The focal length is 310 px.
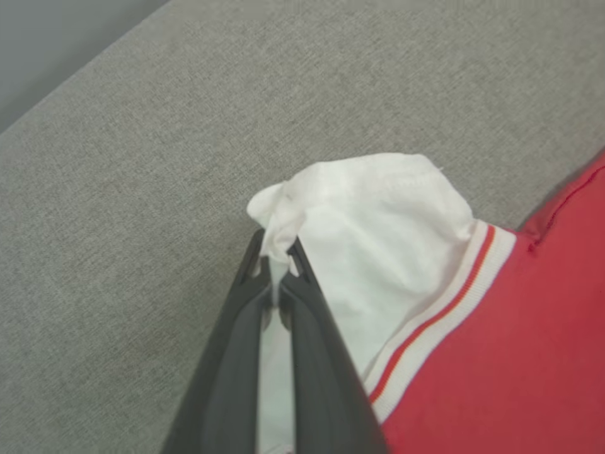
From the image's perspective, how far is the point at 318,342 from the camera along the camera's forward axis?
0.07 metres

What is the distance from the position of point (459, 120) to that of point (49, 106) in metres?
0.22

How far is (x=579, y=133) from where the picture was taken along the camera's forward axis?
16.3 cm

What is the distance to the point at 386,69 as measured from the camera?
0.525 ft

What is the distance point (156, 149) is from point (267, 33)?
0.288ft

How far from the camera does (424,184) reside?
0.14m

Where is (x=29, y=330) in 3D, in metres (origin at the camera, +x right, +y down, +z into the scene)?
(-0.132, 0.051, 0.132)

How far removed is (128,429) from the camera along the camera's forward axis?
0.432 ft

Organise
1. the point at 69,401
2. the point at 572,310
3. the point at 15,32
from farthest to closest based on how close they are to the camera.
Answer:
1. the point at 15,32
2. the point at 572,310
3. the point at 69,401

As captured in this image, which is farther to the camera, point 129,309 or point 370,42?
point 370,42

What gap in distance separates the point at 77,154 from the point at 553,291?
0.24 meters

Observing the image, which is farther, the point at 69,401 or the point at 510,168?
the point at 510,168

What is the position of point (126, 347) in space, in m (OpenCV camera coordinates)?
(-0.081, 0.056, 0.135)

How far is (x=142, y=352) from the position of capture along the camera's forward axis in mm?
135

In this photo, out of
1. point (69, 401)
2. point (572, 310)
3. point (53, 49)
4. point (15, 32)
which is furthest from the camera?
point (53, 49)

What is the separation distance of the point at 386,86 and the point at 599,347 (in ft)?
0.52

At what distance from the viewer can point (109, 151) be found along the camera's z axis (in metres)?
0.15

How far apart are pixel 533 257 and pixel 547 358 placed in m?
0.05

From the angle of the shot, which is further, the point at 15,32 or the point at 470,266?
the point at 15,32

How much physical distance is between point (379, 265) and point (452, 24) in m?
0.14

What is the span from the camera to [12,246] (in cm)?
13.8

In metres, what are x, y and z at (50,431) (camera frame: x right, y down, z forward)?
(-0.118, 0.097, 0.128)

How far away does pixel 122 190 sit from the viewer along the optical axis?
0.14m
